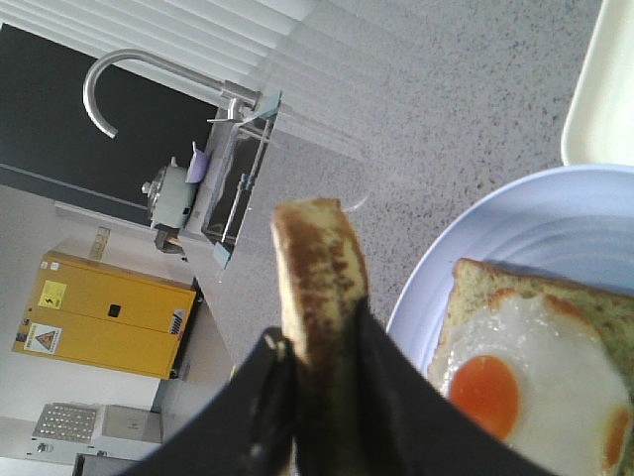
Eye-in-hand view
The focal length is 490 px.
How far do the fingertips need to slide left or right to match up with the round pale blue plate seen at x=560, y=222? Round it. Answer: Probably 11 centimetres right.
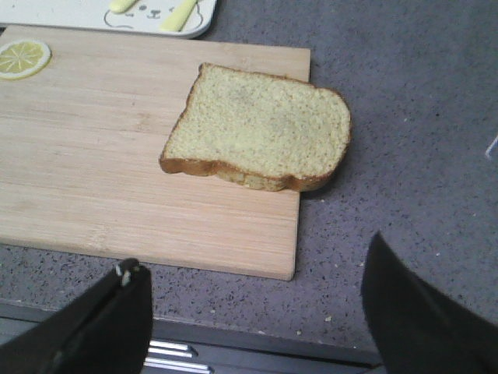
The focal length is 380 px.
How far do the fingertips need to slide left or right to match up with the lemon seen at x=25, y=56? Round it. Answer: Probably 23 centimetres left.
